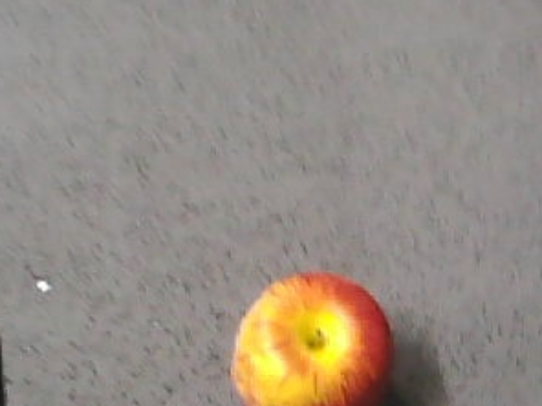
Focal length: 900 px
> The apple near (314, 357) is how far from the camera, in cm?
38.7 centimeters
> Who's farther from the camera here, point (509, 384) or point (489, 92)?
Point (489, 92)
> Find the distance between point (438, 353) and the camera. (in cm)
45.3 centimeters
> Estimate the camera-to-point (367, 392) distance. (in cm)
38.8 centimeters
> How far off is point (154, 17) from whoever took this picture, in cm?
58.8 centimeters
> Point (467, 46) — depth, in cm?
57.7 centimeters
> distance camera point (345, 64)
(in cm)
56.6 centimeters
